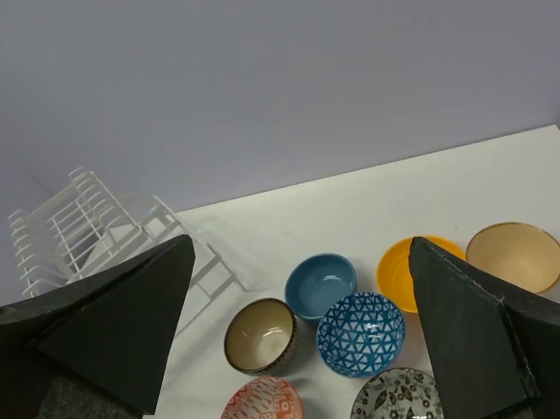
Query: Would the grey patterned bowl at [399, 400] be on the left or right hand side of a person facing the camera head-on?
Result: Left.
Query: Suppose you stand behind the camera facing the same way. Which shoulder, right or left, is the grey patterned bowl at [399, 400] closer to?
Result: Right.
